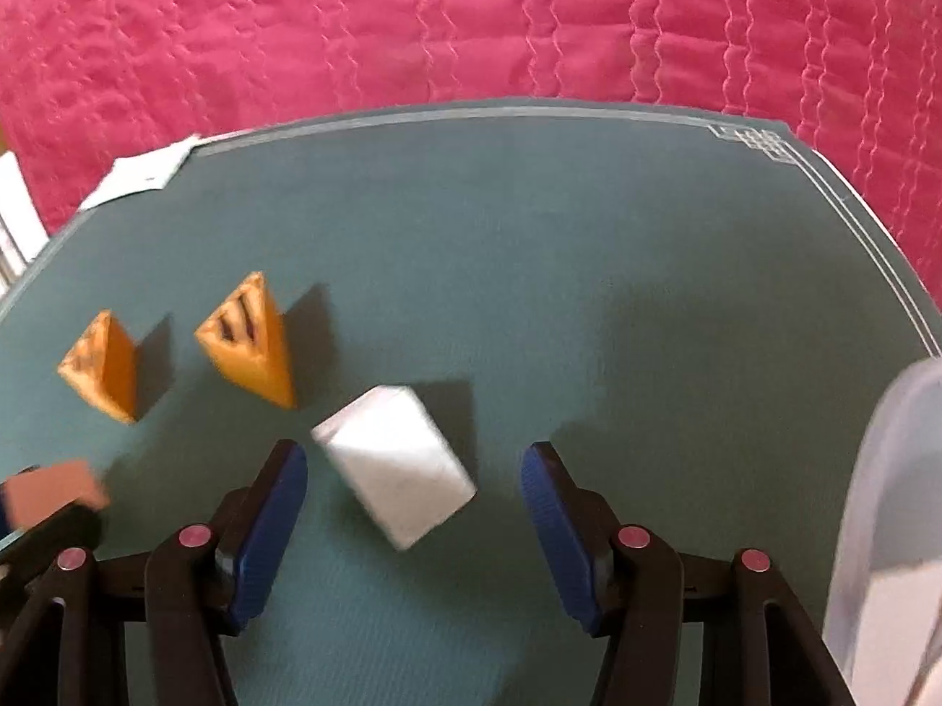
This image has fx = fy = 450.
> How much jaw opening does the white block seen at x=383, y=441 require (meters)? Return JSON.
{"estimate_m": 0.030}
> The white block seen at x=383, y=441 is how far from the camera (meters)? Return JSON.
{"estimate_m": 0.125}
